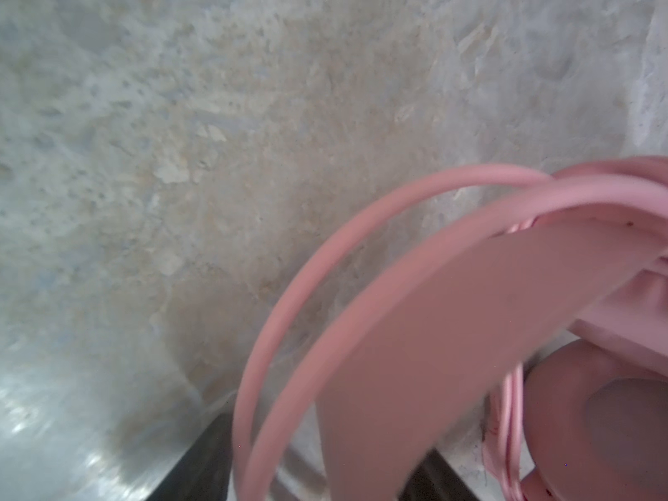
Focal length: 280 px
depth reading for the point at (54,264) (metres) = 0.068
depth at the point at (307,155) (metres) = 0.097
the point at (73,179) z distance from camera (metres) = 0.068
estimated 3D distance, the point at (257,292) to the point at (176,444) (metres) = 0.053
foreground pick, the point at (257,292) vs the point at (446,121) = point at (257,292)
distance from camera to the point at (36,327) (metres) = 0.067
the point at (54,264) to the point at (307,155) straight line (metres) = 0.078
